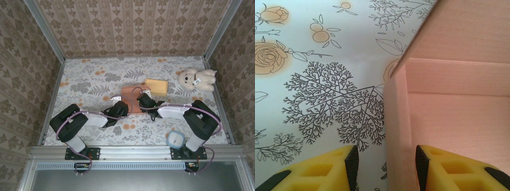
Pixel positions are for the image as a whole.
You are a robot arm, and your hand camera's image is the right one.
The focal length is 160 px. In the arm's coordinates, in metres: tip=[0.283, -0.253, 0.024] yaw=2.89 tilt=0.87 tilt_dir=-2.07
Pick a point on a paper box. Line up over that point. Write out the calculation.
Paper box: pixel (454, 111)
Where the gripper would land: (386, 152)
Offset right in the picture ≈ 0.060 m
Offset up in the picture ≈ 0.031 m
Picture right, in the arm's axes = (cos(yaw), sin(yaw)) = (cos(2.89), sin(2.89)) = (-0.969, 0.249)
Picture up, in the arm's axes = (-sin(yaw), cos(yaw)) = (-0.249, -0.969)
Move = offset right × picture right + offset up × picture up = 0.060 × (-0.969, 0.249) + 0.031 × (-0.249, -0.969) = (-0.066, -0.015) m
Goal = tip + move = (0.283, -0.253) + (-0.066, -0.015) = (0.217, -0.268) m
Length of the move = √((-0.066)² + (-0.015)²) = 0.068 m
Lined up already (within 0.02 m)? 0.068 ≥ 0.02, so no
